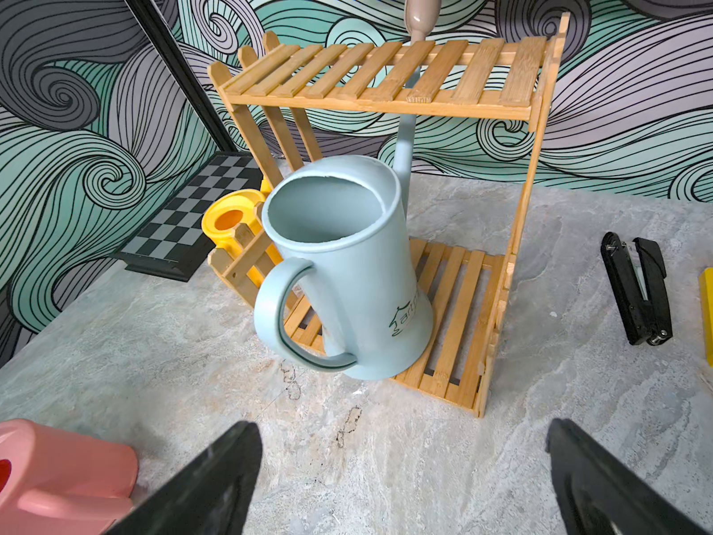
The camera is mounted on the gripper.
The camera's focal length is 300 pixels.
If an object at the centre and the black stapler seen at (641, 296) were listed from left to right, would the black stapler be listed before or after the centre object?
After
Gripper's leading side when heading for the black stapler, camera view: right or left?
Right
